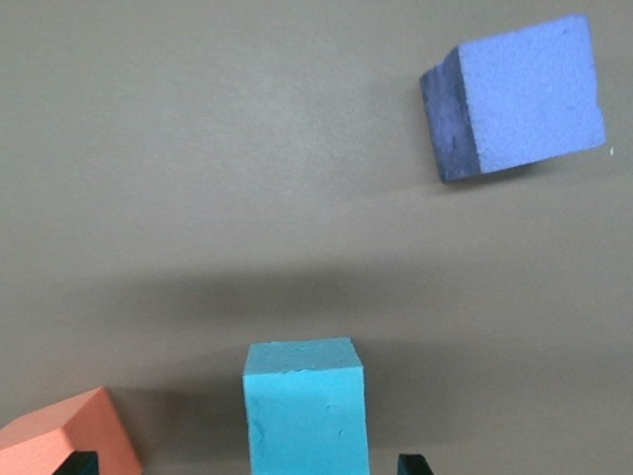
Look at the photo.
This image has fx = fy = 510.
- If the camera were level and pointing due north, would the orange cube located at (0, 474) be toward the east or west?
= west
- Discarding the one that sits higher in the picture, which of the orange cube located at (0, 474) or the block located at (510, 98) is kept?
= the orange cube
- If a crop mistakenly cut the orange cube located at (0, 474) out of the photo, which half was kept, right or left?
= right
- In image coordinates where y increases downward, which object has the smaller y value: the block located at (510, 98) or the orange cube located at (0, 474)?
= the block
